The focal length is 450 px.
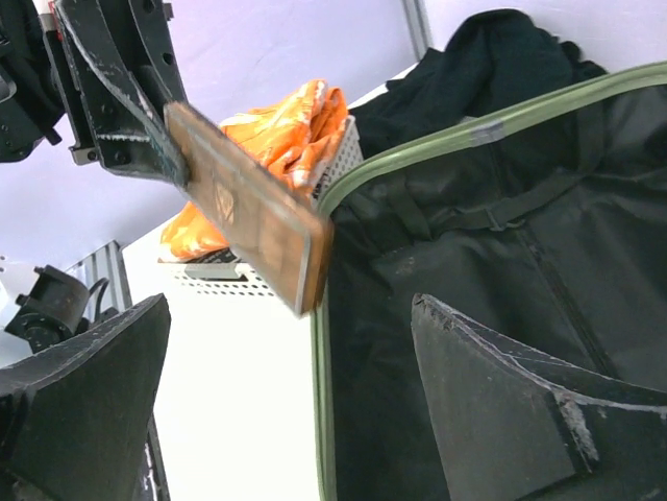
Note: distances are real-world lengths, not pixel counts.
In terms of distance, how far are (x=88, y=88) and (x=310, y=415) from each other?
1.093 feet

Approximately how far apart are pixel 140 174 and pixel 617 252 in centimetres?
40.6

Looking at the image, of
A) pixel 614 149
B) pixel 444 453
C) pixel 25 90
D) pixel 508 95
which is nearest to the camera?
pixel 444 453

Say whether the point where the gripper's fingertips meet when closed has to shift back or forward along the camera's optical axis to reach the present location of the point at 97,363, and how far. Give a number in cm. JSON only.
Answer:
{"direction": "back", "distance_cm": 6.0}

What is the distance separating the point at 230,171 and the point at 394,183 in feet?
1.028

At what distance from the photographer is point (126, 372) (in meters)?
0.104

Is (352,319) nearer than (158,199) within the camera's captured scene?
Yes

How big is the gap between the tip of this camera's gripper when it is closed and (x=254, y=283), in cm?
38.4

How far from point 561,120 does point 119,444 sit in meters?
0.490

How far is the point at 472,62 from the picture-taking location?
656 mm

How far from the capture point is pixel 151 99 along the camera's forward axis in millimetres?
260

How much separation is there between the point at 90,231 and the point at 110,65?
64.9cm

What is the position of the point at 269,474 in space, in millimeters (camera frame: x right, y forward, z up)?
(-59, 403, -203)

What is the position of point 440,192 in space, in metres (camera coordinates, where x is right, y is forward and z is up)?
(0.115, 0.504, 0.063)

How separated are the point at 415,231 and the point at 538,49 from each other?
12.93 inches

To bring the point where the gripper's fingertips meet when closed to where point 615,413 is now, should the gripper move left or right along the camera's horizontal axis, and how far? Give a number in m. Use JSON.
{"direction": "right", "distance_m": 0.049}

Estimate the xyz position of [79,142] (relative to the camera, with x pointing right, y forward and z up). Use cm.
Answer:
(-16.3, 27.5, 6.9)

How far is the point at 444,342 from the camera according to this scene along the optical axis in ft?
0.385

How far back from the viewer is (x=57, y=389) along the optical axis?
0.074 metres

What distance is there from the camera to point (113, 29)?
25.1cm

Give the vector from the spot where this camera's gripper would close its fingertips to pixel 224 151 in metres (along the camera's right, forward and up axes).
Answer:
(-0.037, 0.062, 0.064)

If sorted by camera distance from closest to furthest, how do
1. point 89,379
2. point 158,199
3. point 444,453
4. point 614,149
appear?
point 89,379 < point 444,453 < point 614,149 < point 158,199

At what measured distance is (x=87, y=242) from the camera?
0.809 meters

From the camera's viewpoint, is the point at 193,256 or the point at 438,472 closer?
the point at 438,472

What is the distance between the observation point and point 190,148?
0.758 feet

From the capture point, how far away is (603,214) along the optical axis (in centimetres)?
45.4

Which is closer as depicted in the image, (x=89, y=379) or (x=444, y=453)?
(x=89, y=379)
